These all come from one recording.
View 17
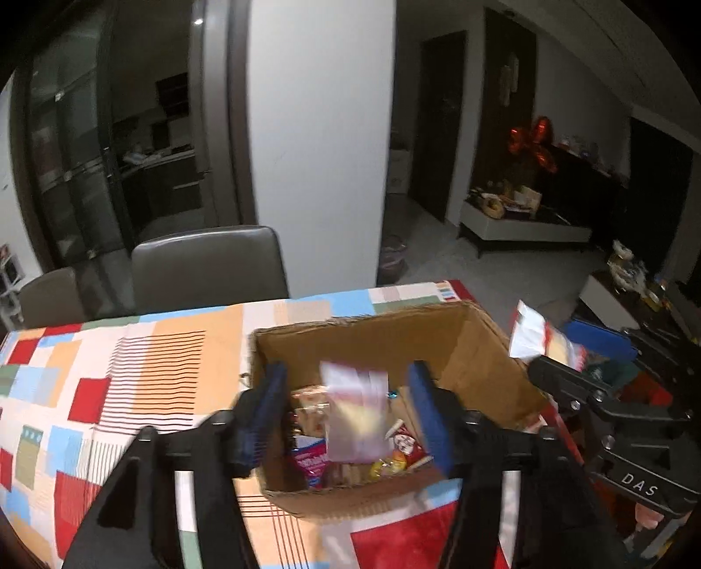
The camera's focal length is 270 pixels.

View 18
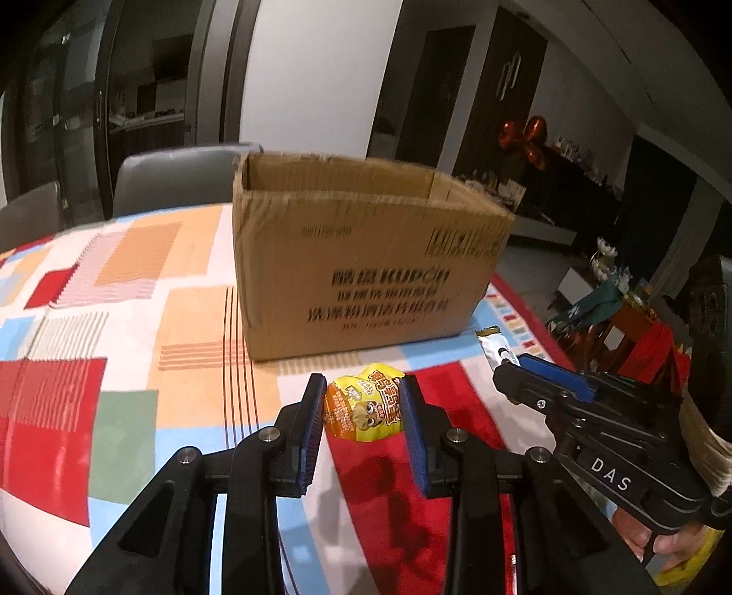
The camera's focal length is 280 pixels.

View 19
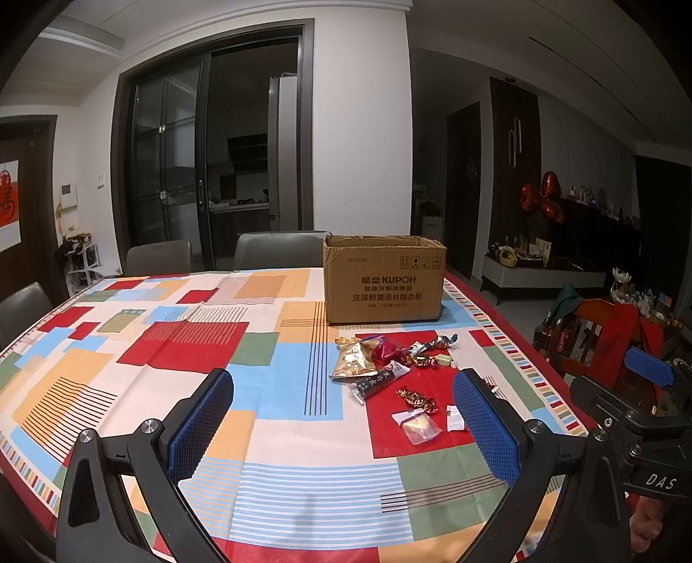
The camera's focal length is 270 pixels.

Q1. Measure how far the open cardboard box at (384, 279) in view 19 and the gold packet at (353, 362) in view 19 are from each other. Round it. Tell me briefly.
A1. Somewhere around 7 inches.

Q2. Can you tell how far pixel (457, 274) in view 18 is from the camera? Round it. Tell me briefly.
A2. Roughly 9 inches from the viewpoint.

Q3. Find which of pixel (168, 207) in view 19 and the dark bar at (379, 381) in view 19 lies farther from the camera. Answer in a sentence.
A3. Pixel (168, 207) in view 19 is the more distant one.

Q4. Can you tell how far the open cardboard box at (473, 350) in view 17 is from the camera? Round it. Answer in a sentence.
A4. I'd estimate 11 inches.

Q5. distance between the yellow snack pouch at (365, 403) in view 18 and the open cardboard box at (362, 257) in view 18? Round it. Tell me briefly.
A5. 4 inches

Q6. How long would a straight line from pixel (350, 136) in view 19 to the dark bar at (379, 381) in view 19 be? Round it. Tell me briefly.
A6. Around 57 inches.

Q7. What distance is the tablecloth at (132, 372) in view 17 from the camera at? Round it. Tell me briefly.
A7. Approximately 13 inches.

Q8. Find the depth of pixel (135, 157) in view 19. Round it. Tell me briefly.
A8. 53 inches from the camera.

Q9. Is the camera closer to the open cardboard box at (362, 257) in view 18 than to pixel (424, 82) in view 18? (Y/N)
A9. Y

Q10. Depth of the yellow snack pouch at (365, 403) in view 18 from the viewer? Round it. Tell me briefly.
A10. 4 inches or so.

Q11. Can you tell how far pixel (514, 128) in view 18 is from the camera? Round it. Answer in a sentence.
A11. I'd say 72 inches.

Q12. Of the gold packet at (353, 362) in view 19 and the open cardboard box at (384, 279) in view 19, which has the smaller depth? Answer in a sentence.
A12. The gold packet sits closer.

